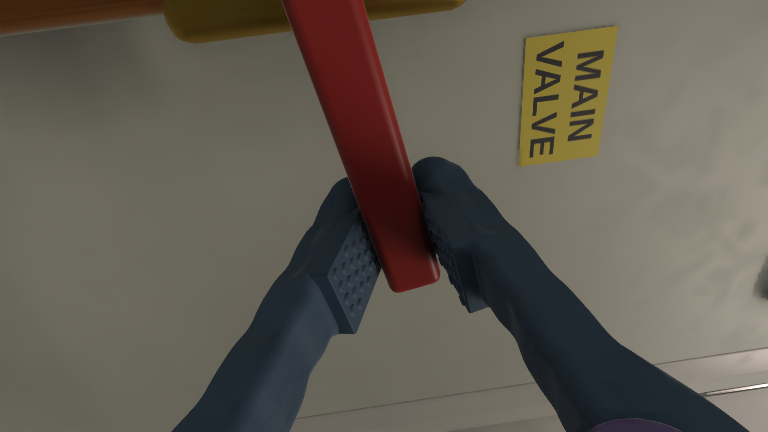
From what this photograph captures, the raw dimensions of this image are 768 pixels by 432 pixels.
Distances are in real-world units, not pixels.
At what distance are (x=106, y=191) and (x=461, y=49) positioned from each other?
17.4cm

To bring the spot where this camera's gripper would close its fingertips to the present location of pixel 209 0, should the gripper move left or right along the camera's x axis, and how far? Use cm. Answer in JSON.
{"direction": "left", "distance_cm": 4.8}

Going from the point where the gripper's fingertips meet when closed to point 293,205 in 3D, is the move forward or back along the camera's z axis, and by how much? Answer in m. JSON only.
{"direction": "forward", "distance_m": 0.079}

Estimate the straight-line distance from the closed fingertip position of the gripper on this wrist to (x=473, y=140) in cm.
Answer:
8.6

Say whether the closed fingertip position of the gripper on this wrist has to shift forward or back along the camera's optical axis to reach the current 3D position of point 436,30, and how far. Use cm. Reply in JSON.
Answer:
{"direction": "forward", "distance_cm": 4.4}

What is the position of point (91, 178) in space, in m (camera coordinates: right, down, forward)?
(-0.134, -0.017, 0.199)

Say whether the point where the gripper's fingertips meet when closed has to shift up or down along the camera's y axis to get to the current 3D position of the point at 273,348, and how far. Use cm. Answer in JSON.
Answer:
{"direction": "down", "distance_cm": 3.0}

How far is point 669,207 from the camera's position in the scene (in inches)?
9.32

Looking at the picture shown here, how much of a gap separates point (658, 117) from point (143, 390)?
331 mm

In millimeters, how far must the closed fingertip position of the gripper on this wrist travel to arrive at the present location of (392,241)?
21

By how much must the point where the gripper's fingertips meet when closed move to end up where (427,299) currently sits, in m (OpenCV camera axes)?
(0.021, 0.052, 0.119)

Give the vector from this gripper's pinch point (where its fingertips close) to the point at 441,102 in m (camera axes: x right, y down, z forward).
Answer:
(0.021, -0.048, 0.059)

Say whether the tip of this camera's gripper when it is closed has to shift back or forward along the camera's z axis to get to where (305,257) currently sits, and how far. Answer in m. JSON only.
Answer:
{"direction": "back", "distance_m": 0.025}

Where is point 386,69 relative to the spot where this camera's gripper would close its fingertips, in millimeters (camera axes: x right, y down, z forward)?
(-4, -60, 50)

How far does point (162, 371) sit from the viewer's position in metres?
0.27

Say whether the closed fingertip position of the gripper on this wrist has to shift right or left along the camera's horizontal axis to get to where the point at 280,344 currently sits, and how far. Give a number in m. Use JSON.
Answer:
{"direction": "left", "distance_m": 0.027}

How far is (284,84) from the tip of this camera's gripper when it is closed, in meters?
0.09

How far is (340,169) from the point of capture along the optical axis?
20.7 centimetres

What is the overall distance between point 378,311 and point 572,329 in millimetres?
193

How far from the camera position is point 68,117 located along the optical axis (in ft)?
0.60
